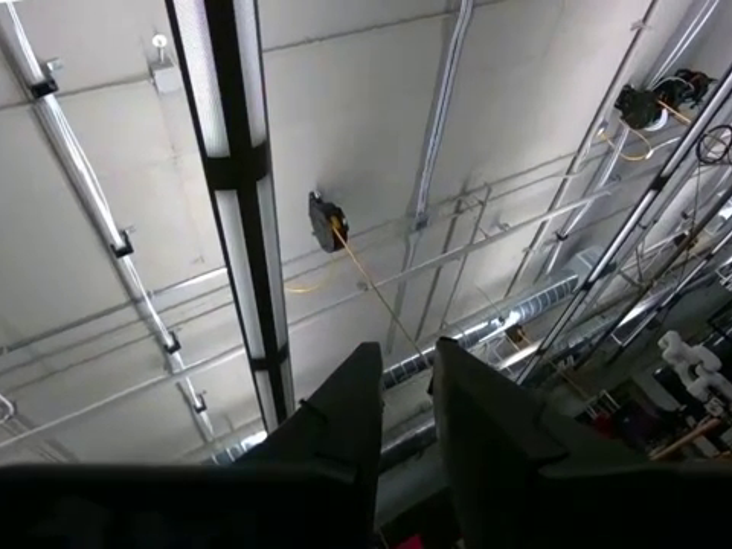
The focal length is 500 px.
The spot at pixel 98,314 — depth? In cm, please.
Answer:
Close to 250.0 cm.
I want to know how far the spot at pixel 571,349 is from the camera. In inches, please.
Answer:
I'd say 209.0 in.
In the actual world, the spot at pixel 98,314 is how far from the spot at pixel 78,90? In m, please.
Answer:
Straight line: 1.206 m.
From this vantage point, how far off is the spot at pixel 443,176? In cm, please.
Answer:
302.5 cm or so.
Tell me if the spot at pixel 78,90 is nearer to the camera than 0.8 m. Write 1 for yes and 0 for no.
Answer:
0
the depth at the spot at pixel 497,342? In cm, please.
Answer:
I'd estimate 499.7 cm.
